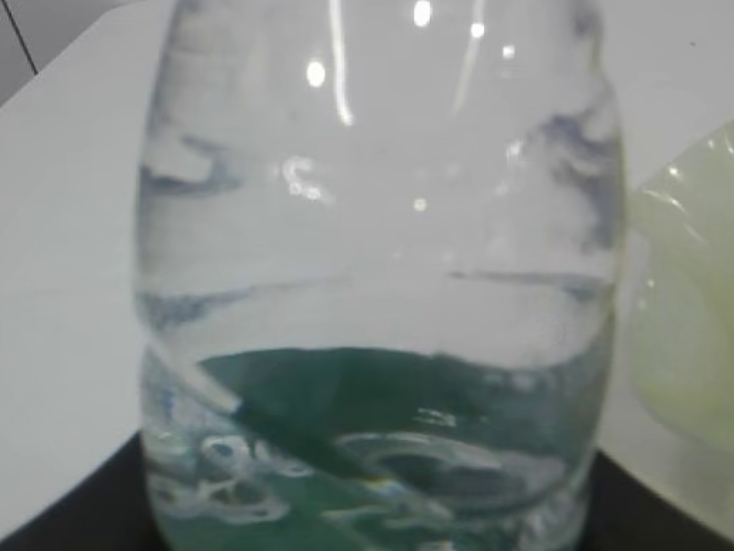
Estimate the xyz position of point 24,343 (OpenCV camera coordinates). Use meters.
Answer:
(-0.145, 0.029, 0.298)

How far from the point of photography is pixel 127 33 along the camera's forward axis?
69.6 cm

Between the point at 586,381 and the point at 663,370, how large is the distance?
0.076 m

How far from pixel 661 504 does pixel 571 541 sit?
0.038ft

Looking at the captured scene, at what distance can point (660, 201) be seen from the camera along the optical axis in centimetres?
21.2

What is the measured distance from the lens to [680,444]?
201 mm

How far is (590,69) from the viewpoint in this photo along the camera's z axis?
1.462ft

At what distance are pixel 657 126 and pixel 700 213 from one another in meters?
0.161

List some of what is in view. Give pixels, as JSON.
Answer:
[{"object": "water bottle", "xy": [377, 293]}]

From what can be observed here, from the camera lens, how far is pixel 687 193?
0.218 m

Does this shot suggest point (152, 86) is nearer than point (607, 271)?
No

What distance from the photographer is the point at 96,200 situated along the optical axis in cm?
39.9

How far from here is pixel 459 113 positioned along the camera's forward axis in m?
0.428

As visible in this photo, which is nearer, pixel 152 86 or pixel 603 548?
pixel 603 548

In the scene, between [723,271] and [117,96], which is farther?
[117,96]

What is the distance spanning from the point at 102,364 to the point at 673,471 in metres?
0.204

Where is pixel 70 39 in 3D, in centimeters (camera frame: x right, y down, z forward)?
(-36.0, -28.7, 83.4)

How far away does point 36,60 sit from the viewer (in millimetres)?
849
